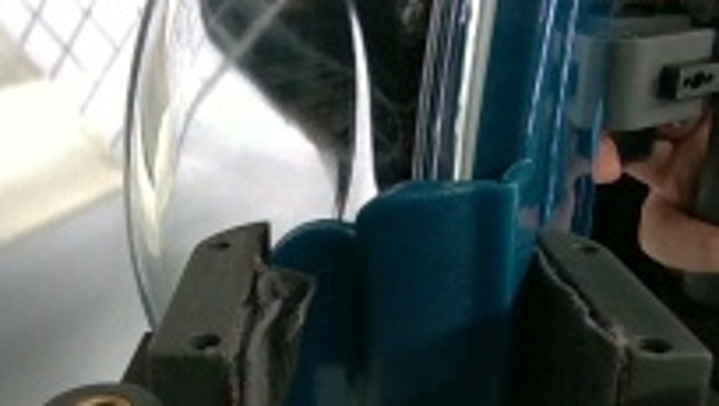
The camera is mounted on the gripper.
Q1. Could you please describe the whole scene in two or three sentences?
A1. Two dark gripper jaws with worn inner pads are on either side of a glossy teal-blue plastic part, which is joined to something clear and curved. On the right, part of a person's hand is visible near a grey device or fitting. The background on the left is pale and blurry, with a crisscross grid pattern in the upper corner.

Q2. Verify: pixel column 703, row 301 has smaller depth from the camera than pixel column 333, row 58.
A2. no

Q3. Report the depth value at pixel column 96, row 375. (in m) Just the number.
A3. 0.338

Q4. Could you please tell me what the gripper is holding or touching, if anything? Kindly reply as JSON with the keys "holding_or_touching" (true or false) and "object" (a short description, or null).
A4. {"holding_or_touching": true, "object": "a teal-blue plastic part attached to something clear and transparent"}

Q5. In terms of distance from the camera, does the spot seen at column 459, row 354 exceed pixel column 400, row 65?
A5. no

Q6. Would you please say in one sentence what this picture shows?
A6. A close-up view shows two dark gripper jaws around a teal-blue plastic part with clear, curved transparent material rising behind it.

